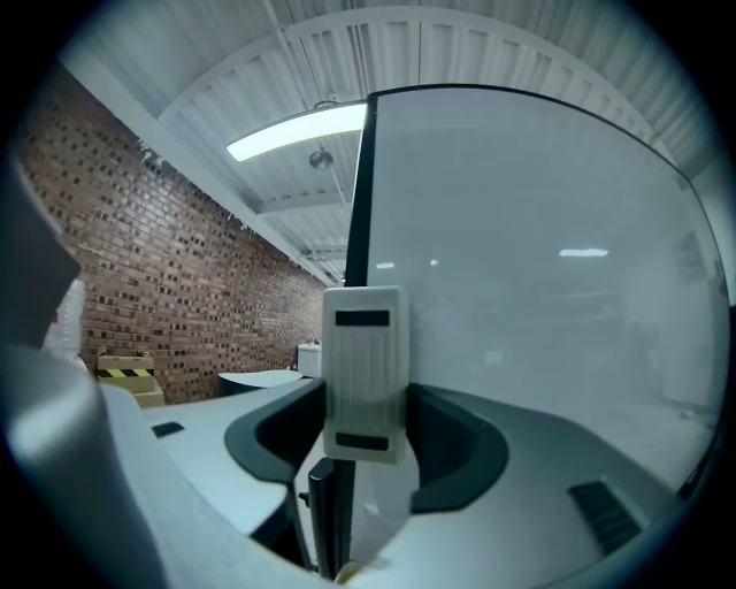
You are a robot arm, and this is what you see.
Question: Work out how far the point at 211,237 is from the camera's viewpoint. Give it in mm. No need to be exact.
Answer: It's 1480 mm away.

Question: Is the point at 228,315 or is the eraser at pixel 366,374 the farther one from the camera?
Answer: Looks like the point at 228,315.

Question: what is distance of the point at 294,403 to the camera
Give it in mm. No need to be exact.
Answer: 63 mm, roughly.

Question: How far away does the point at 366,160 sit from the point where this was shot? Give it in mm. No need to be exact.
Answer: The camera is 163 mm from the point at 366,160.

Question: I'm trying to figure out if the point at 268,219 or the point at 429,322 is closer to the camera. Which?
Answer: The point at 429,322 is nearer.

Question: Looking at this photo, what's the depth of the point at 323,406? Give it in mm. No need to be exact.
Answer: I'd estimate 88 mm.

